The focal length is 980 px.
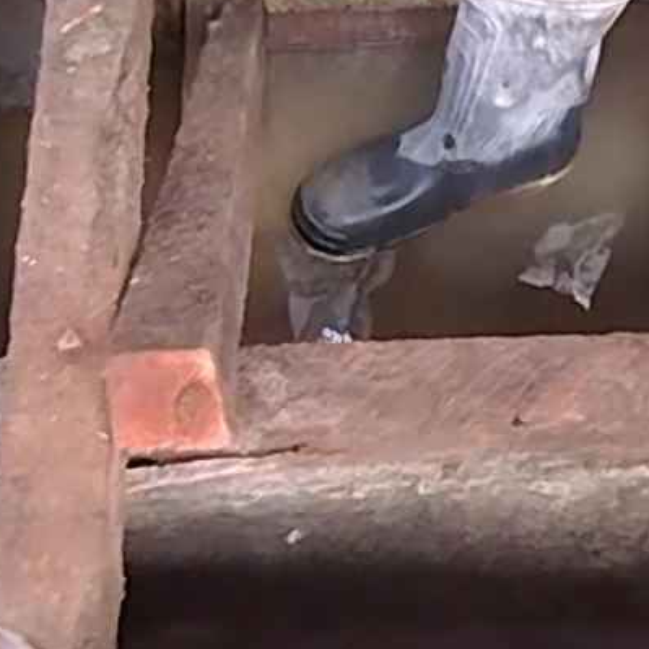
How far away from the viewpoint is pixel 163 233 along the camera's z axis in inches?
17.48

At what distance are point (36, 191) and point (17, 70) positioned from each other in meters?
0.620

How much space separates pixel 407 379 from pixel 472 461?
49mm

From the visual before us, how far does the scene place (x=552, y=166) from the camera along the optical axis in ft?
3.064

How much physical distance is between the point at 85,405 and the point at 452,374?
15.3 centimetres

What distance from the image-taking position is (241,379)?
0.421m

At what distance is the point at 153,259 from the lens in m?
0.423

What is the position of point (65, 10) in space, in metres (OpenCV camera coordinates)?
(-0.125, -0.151, 0.454)

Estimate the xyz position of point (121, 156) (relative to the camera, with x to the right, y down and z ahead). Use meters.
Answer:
(-0.091, -0.075, 0.430)

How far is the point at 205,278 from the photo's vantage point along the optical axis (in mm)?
401

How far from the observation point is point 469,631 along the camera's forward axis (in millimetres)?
811

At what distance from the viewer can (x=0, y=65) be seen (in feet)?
3.136

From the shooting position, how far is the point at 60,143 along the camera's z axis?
42.4 cm

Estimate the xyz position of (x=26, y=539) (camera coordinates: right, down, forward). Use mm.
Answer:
(-104, 73, 353)

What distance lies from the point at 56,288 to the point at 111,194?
0.051m

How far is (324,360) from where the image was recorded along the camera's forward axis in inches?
16.78

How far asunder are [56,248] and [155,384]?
0.277ft
